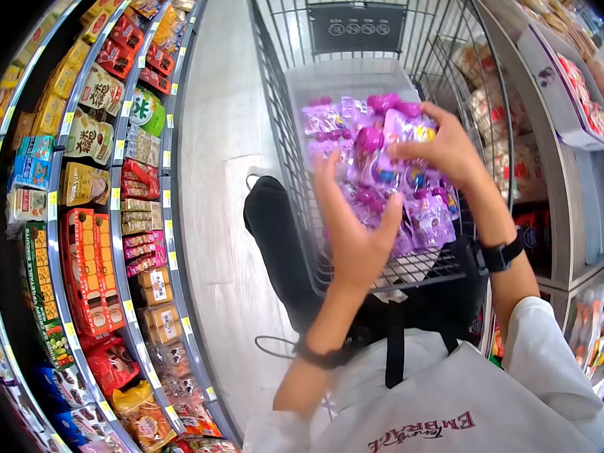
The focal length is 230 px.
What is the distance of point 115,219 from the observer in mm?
690

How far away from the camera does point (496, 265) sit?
217 millimetres

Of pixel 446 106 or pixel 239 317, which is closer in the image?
pixel 446 106

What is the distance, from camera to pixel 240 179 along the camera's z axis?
3.545 ft

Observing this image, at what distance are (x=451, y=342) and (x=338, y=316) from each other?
0.936 ft

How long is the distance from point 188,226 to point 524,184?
1.404 meters

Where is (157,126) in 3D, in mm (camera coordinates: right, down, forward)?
(-737, -508, 936)

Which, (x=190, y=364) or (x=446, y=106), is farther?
(x=190, y=364)

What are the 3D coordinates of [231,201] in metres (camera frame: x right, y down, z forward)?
(-0.340, -0.122, 1.082)

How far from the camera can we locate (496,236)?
0.691 ft

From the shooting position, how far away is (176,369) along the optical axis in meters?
0.895

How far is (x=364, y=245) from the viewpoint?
0.752ft

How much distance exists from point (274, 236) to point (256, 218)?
5.6cm

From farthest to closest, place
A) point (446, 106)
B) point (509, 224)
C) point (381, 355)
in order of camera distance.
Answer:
point (446, 106) > point (381, 355) > point (509, 224)

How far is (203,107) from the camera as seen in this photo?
1126 mm

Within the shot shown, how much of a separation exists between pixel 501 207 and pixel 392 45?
53.1cm

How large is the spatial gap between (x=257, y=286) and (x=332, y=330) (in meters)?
0.899

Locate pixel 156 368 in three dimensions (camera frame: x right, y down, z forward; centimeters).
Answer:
(-79.9, 73.5, 89.2)

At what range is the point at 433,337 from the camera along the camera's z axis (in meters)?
0.355

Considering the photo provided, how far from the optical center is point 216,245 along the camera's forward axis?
1094 millimetres

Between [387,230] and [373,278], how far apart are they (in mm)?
55

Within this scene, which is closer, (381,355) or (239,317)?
(381,355)

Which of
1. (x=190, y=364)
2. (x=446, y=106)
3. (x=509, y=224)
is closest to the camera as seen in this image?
(x=509, y=224)
